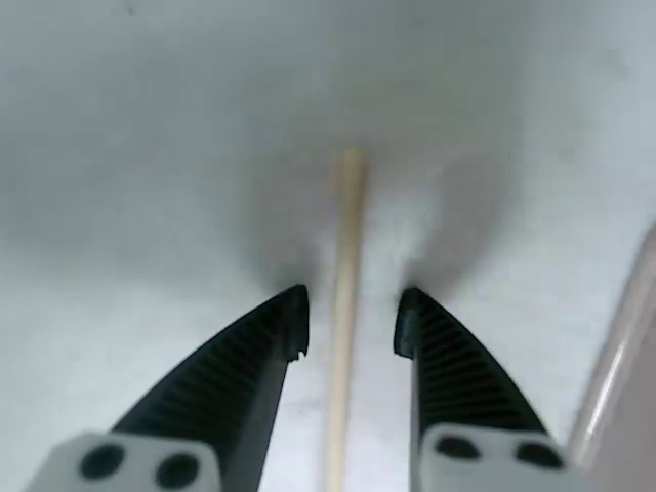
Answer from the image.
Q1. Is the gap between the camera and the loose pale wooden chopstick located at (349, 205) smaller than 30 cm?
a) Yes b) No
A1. a

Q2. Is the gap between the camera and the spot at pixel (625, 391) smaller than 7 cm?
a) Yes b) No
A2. b

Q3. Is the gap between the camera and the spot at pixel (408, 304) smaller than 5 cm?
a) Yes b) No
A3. b

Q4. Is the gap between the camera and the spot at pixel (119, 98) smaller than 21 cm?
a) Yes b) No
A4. a

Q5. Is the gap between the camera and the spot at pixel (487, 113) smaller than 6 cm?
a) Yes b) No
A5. b

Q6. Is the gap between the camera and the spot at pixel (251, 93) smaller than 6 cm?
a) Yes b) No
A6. b

